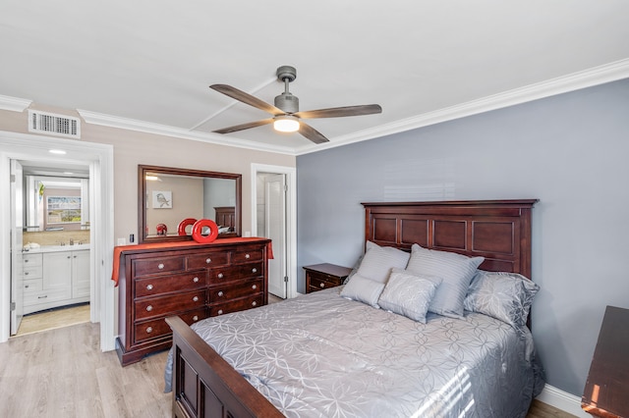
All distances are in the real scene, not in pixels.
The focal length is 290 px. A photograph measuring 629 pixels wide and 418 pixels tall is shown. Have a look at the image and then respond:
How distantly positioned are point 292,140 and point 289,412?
3463 millimetres

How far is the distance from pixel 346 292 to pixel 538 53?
2.25 meters

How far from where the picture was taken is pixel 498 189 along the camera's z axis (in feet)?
8.55

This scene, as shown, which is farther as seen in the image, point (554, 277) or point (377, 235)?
point (377, 235)

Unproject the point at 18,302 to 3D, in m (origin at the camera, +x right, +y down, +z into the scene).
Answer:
(-3.56, 1.13, 3.53)

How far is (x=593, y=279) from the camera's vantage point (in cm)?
213

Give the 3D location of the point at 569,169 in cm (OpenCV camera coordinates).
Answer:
(194, -30, 224)

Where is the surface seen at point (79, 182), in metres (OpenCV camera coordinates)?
(-3.76, -0.42, 4.69)

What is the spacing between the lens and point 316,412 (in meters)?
1.19

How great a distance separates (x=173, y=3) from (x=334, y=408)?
1.98m

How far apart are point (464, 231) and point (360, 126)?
1628 millimetres

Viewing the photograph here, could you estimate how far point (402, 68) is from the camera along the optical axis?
206cm

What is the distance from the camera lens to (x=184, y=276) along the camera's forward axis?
10.2 feet

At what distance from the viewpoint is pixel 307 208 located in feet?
15.2

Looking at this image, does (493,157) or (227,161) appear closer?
(493,157)

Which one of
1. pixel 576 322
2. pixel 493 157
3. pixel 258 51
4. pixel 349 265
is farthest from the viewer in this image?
pixel 349 265

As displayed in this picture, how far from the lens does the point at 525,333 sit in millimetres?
2168

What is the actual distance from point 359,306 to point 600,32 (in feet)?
7.66

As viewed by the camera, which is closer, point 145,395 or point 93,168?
point 145,395

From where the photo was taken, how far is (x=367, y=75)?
7.09 ft

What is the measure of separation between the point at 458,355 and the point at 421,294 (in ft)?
1.93

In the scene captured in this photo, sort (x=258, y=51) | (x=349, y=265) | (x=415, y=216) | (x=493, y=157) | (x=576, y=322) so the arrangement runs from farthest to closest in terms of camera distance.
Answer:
(x=349, y=265) → (x=415, y=216) → (x=493, y=157) → (x=576, y=322) → (x=258, y=51)

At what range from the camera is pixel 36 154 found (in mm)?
2957
